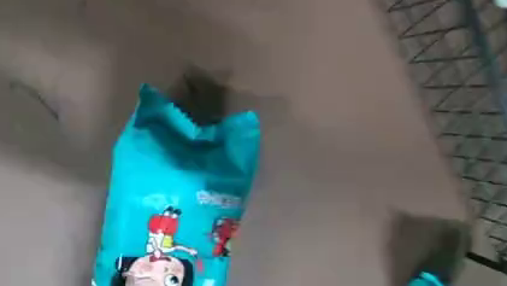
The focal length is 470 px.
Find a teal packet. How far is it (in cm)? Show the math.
Position in the image: (181, 181)
Edges: (100, 242), (227, 270)
Span in the image = √((227 - 100)² + (270 - 242)²) = 130 px
Physical span ≈ 4.7 cm
Depth = focal length × physical span / span in the image = 470 × 4.7 / 130 = 17.0 cm
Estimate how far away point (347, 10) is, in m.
0.209
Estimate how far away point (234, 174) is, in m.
0.173
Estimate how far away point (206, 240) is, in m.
0.168
